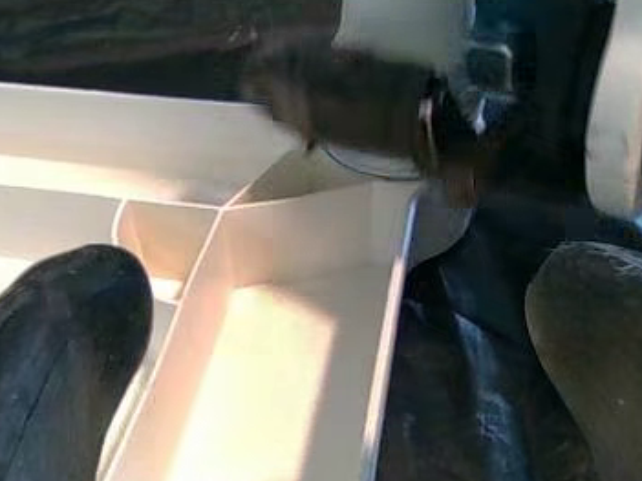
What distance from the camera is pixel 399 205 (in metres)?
0.22

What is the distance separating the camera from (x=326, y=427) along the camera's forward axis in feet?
0.64

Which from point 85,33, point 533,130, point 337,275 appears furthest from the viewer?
point 85,33

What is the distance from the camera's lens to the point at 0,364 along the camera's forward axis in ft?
0.22

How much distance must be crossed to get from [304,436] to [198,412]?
30 mm

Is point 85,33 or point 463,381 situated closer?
point 463,381

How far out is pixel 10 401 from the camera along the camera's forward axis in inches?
2.52

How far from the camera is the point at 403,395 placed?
20.9 cm

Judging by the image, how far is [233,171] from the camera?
0.26 metres

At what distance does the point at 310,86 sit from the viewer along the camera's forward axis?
0.656ft

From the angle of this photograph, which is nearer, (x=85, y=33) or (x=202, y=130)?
(x=202, y=130)

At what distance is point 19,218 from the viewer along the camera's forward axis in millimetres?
230

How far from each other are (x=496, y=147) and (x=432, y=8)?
3.8 centimetres

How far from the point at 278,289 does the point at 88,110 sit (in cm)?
9.3

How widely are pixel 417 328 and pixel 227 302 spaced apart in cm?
5.7

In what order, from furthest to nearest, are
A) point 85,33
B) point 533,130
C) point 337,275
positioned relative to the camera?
point 85,33, point 337,275, point 533,130

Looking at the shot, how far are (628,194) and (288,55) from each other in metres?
0.10

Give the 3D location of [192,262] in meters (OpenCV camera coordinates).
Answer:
(-0.039, 0.006, 0.224)

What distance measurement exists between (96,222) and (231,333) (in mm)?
54

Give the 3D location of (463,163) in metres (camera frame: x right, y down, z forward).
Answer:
(0.036, -0.020, 0.190)

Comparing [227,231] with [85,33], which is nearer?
[227,231]

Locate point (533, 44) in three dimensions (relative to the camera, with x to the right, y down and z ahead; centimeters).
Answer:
(4.7, -4.4, 16.7)

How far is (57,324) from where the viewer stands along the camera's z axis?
0.07 meters
